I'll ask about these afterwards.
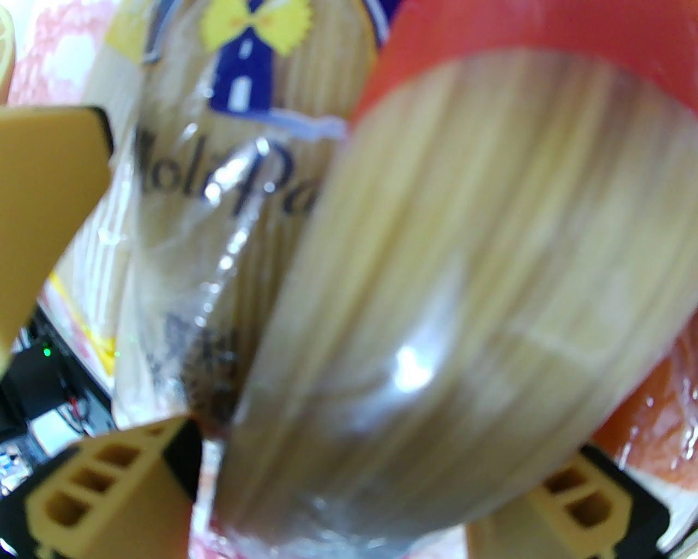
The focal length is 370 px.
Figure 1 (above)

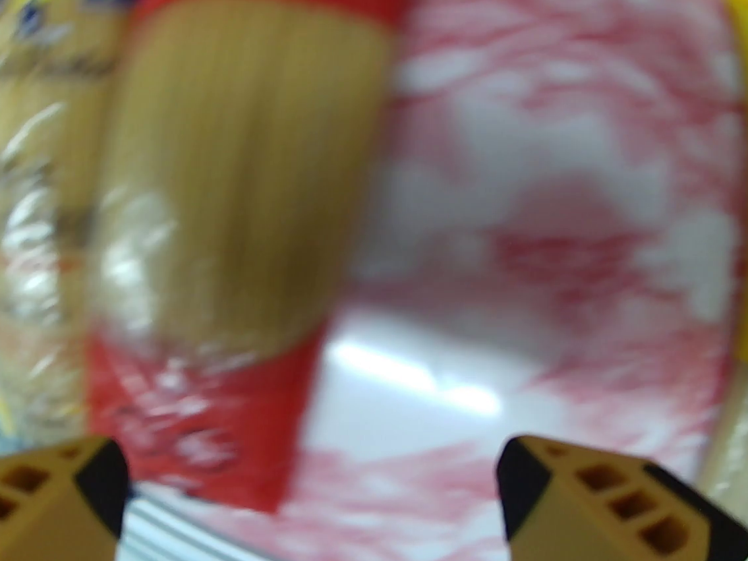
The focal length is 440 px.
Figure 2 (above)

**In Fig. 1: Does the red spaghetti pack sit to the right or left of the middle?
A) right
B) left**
A

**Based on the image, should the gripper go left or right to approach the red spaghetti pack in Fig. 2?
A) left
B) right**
A

